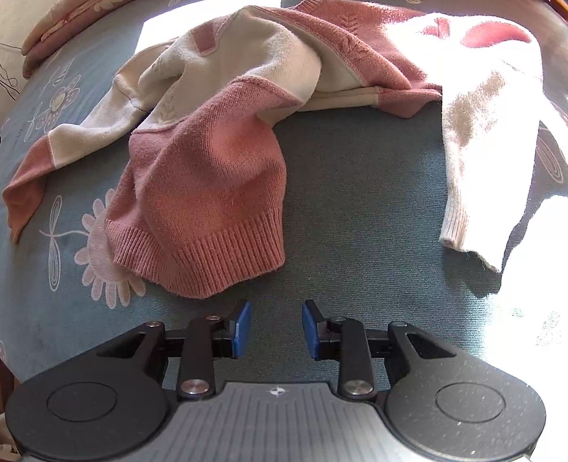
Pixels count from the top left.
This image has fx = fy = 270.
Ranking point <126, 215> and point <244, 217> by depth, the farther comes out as point <126, 215>.
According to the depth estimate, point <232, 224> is 0.183 metres from the camera.
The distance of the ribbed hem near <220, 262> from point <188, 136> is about 0.085 metres.
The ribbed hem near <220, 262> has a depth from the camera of 0.181 metres.
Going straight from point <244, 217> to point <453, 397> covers 0.159 metres.
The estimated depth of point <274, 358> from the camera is 0.189 metres.
